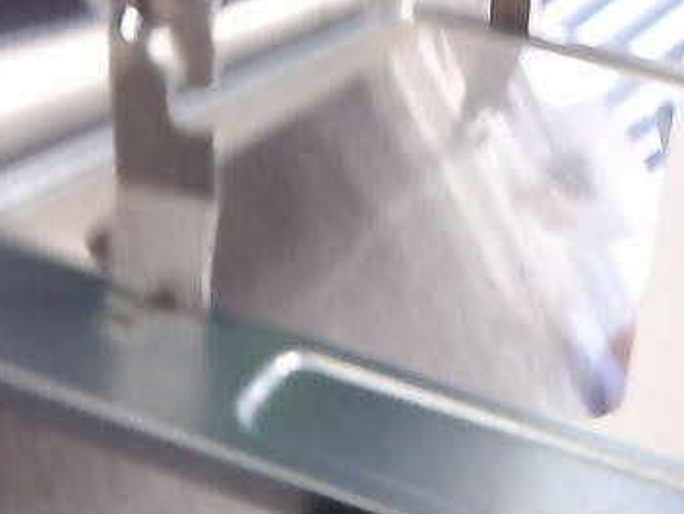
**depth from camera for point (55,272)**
Roughly 124 mm from the viewpoint.

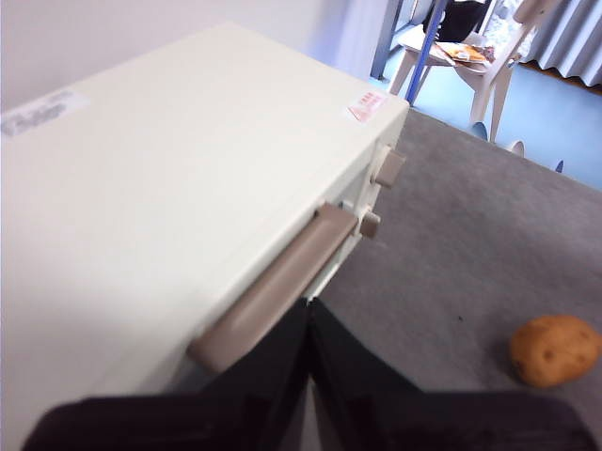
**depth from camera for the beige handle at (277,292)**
Roughly 234 mm from the viewpoint.

